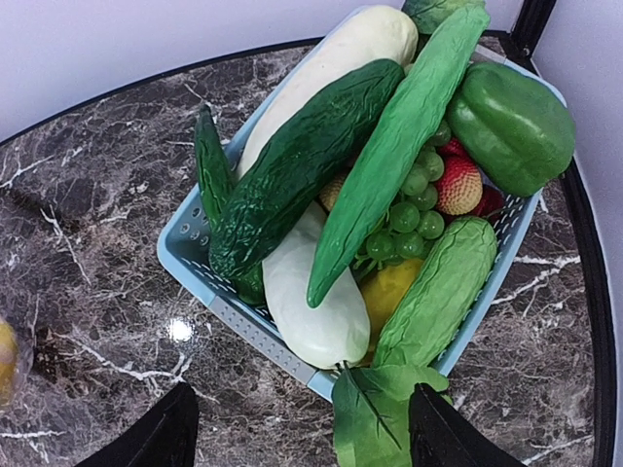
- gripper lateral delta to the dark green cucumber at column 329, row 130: 1.4 centimeters right.
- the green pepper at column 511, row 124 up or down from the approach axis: Up.
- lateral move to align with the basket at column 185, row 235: 9.0 centimeters left.
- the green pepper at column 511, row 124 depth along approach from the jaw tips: 11.2 centimeters.
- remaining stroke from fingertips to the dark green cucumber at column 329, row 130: 12.5 centimeters.
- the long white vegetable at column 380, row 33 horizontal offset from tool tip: 5.5 centimeters right.
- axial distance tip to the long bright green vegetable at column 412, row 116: 11.8 centimeters.
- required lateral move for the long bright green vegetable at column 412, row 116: Right.
